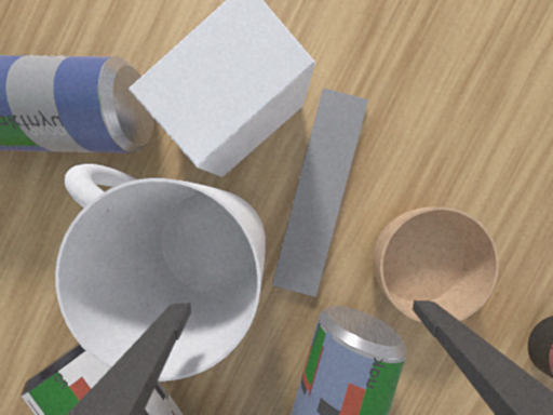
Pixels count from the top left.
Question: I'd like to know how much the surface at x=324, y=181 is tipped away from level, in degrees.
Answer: 0 deg

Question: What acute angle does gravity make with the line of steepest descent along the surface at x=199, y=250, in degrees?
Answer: 90 deg

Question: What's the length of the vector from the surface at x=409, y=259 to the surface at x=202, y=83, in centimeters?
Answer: 17.1 cm

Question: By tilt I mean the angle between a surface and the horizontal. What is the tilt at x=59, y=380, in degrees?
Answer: 22 deg

